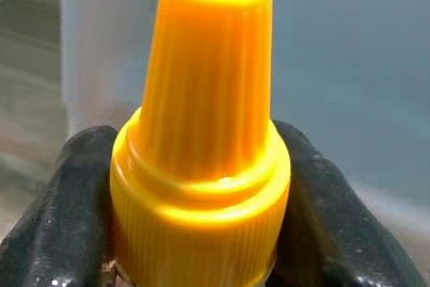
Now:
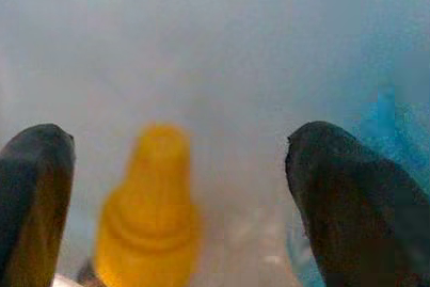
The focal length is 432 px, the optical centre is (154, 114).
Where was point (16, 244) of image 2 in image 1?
on the gripper
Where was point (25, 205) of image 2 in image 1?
on the gripper
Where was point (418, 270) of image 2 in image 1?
on the gripper
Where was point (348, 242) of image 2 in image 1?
on the gripper
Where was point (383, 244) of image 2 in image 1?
on the gripper
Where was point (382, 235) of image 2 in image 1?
on the gripper
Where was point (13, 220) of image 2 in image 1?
on the gripper
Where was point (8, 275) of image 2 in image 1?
on the gripper
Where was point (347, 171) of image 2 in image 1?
on the gripper
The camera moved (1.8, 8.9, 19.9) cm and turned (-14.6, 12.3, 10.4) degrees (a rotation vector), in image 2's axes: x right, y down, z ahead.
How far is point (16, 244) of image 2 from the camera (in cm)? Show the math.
Same point in image 1: it moves with the camera, so can't triangulate
Depth by eye: about 6.2 cm
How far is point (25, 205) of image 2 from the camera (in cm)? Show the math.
Same point in image 1: it moves with the camera, so can't triangulate
Depth by eye: about 6.7 cm
